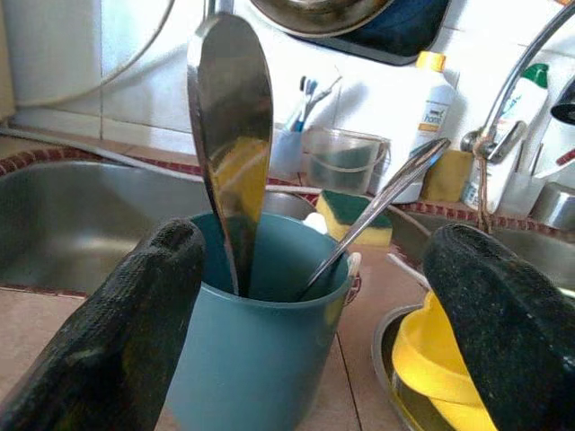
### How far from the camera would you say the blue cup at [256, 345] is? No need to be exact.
13cm

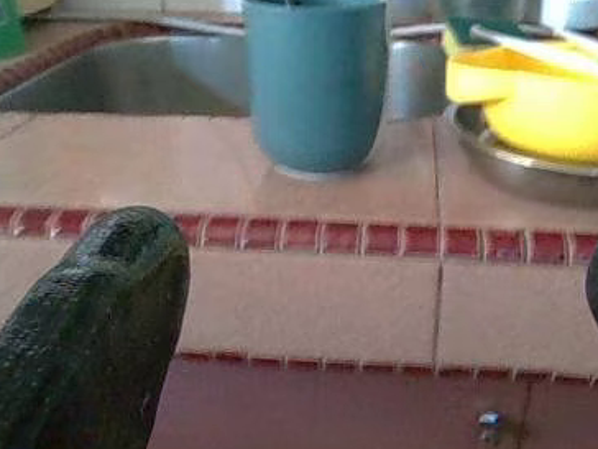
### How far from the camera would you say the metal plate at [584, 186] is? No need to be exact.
31cm

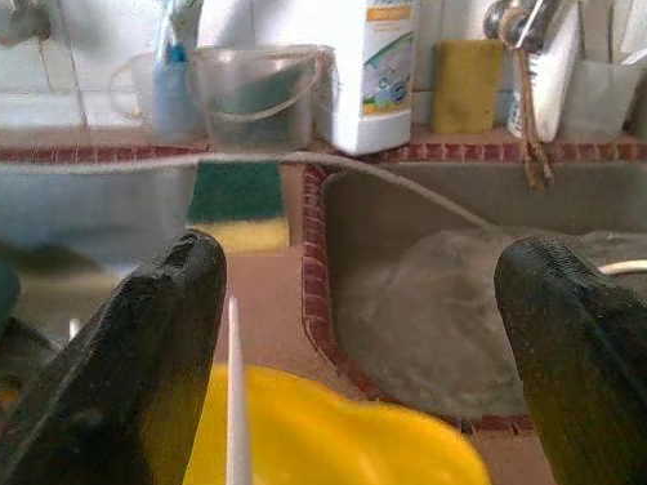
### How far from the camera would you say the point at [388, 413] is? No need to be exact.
16cm

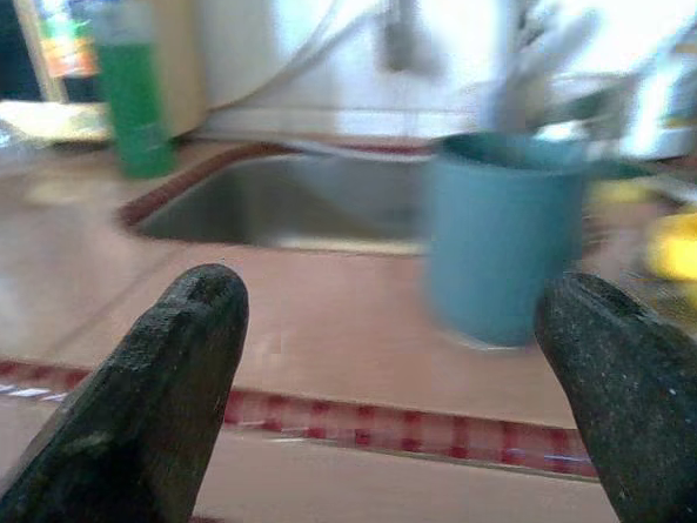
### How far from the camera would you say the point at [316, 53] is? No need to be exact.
66cm

